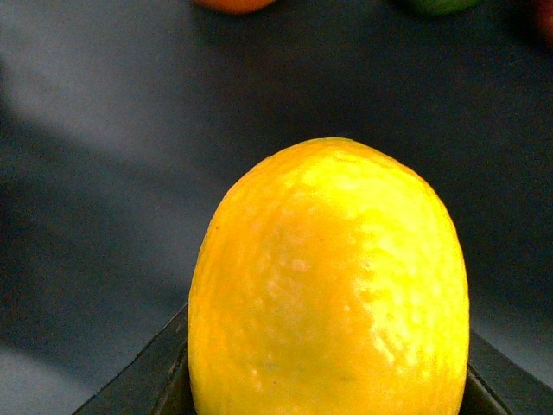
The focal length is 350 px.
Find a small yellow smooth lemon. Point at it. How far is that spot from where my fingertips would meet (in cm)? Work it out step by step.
Where the fingertips would meet: pixel (303, 288), depth ≈ 10.0 cm
Small yellow smooth lemon: pixel (328, 285), depth ≈ 6.0 cm
Forward = object depth − fingertip depth = 6.0 − 10.0 = -4.0 cm
Right of the fingertips ≈ 0.1 cm
Down from the fingertips ≈ -1.0 cm
Total distance = √(forward² + right² + down²) = √((-4.0)² + 0.1² + (-1.0)²) = 4.1 cm
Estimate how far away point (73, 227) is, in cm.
16.7
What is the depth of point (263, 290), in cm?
6.1
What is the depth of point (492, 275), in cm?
17.0
